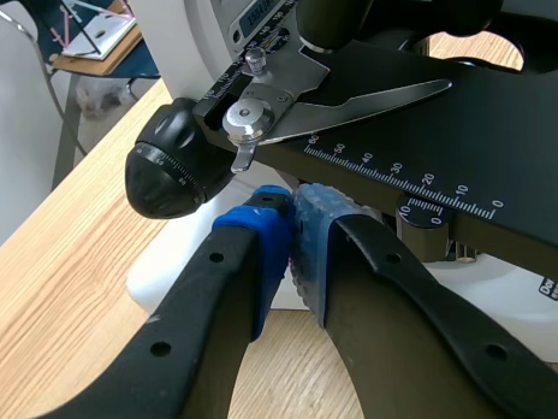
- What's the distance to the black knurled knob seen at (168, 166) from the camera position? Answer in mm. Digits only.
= 228
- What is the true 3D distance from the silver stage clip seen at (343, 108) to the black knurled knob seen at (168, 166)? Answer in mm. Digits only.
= 104
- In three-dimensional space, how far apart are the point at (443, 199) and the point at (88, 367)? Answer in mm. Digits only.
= 297
